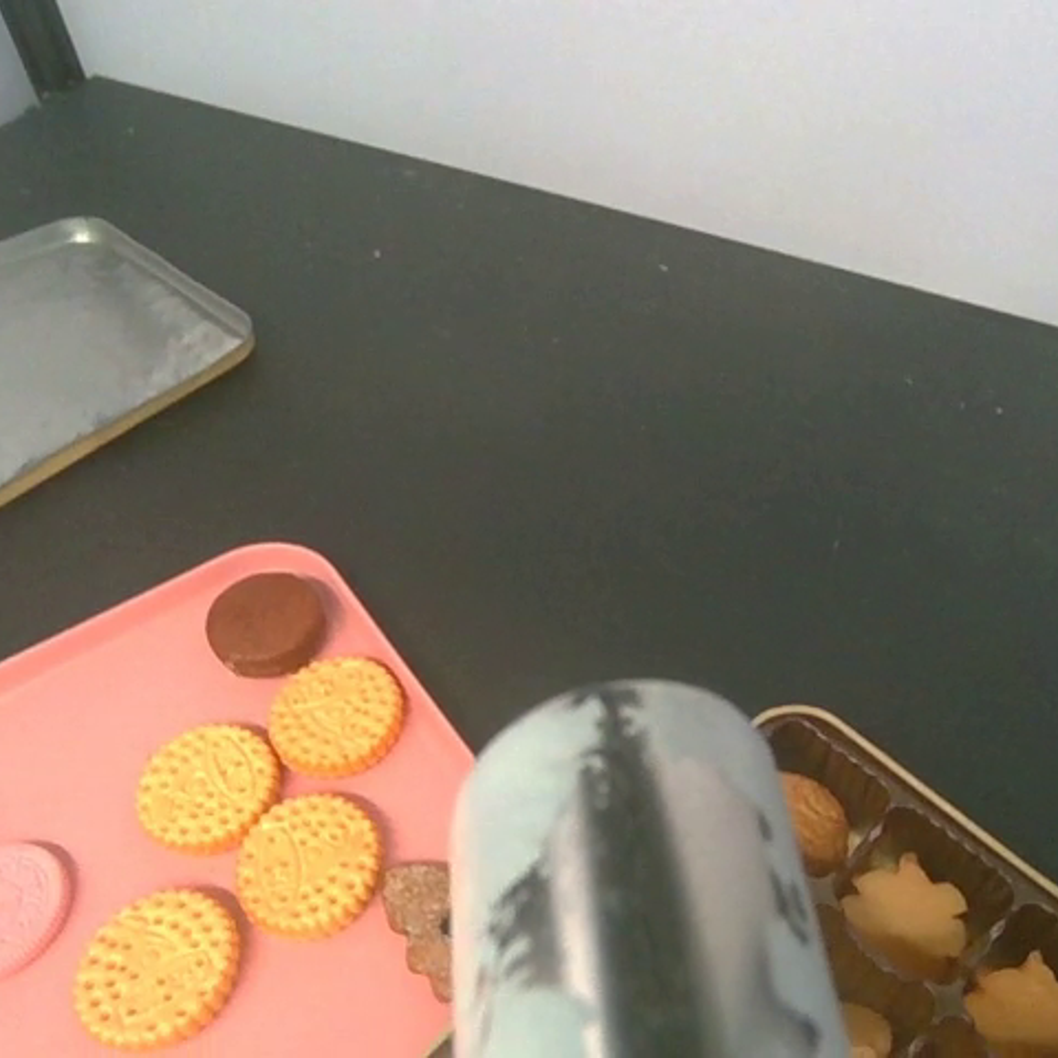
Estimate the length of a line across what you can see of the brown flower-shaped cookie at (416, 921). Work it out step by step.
Physical size ≈ 3.4 cm
Edge pixels: (414, 862), (419, 972)
Size in the image = √((419 − 414)² + (972 − 862)²) = 110 px
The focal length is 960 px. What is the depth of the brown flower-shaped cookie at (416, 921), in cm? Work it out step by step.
Depth = focal length × physical size ÷ size in the image = 960 × 3.4 ÷ 110 = 29.7 cm
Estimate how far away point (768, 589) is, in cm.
40.9
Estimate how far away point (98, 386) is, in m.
0.475
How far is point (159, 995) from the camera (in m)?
0.284
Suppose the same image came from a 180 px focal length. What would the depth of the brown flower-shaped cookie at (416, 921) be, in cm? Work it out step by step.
Depth = focal length × physical size ÷ size in the image = 180 × 3.4 ÷ 110 = 5.6 cm
